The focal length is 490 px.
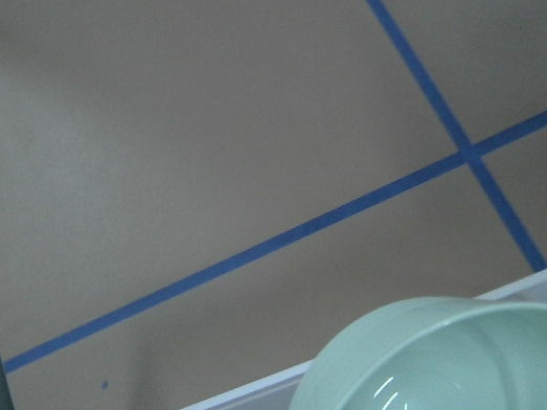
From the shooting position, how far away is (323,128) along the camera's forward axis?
14.46 inches

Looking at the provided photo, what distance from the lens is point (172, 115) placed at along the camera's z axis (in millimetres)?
395

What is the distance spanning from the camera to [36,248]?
0.398 metres

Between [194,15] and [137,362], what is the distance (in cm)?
28.5

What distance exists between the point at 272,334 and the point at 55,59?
307mm

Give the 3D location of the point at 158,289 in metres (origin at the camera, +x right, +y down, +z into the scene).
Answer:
(-0.088, 0.065, 0.370)

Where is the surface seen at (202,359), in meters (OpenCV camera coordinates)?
(-0.052, 0.113, 0.353)

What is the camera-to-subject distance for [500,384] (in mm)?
195

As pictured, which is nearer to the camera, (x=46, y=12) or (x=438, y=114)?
(x=438, y=114)

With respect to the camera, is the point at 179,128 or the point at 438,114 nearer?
the point at 438,114

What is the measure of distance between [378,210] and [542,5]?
186 millimetres

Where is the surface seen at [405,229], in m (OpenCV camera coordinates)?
(0.091, 0.017, 0.342)

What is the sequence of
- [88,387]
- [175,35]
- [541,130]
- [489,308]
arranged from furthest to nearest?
[175,35] → [88,387] → [541,130] → [489,308]

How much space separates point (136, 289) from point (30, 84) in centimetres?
21.4

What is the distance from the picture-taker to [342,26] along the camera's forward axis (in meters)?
0.380

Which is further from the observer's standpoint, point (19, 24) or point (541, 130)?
point (19, 24)

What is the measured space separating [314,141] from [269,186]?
1.87 inches

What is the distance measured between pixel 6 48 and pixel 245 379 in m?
0.367

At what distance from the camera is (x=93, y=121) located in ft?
1.343

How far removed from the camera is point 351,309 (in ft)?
1.112

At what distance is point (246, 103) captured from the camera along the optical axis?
0.384 meters

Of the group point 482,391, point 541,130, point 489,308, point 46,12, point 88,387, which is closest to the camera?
point 489,308

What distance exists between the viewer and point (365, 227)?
0.348m
